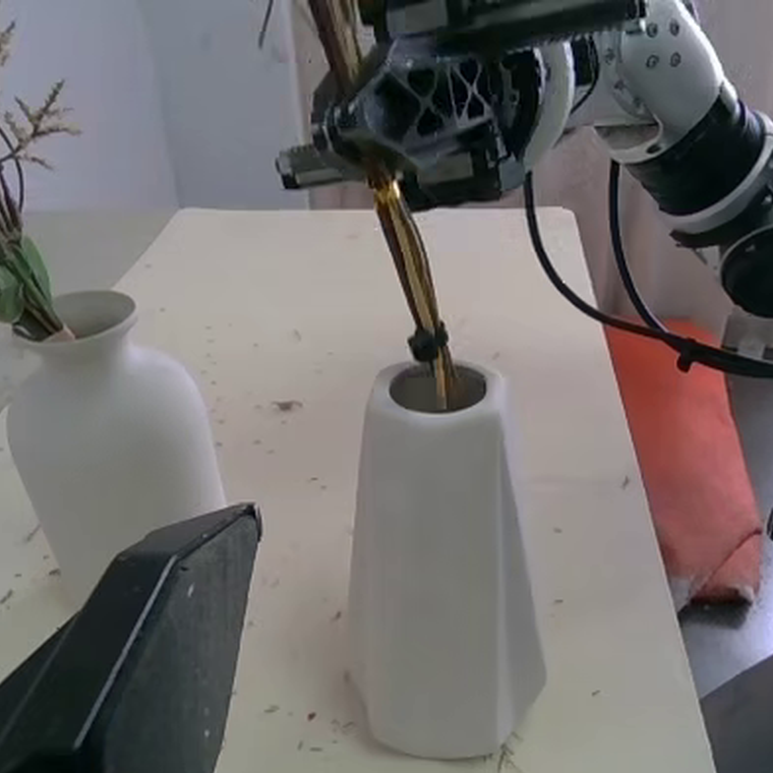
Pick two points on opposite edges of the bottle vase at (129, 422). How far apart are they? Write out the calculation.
Real span ≈ 7.2 cm
Opposite edges: (18, 470), (200, 393)
Apparent span = √((200 − 18)² + (470 − 393)²) = 198 px
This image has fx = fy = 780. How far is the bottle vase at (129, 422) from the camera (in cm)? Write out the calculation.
Depth = focal length × real span ÷ apparent span = 780 × 7.2 ÷ 198 = 28.4 cm
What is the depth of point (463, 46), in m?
0.190
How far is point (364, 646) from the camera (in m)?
0.270
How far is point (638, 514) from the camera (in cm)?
39.5
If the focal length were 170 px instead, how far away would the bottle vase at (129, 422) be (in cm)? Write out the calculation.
Depth = focal length × real span ÷ apparent span = 170 × 7.2 ÷ 198 = 6.2 cm
